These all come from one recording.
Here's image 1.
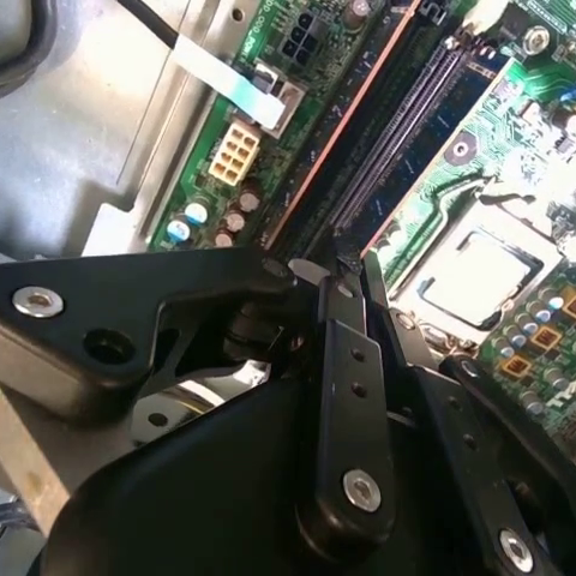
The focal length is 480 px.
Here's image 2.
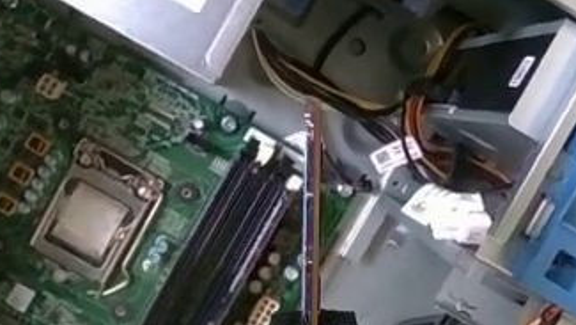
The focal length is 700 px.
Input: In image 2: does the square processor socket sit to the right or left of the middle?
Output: left
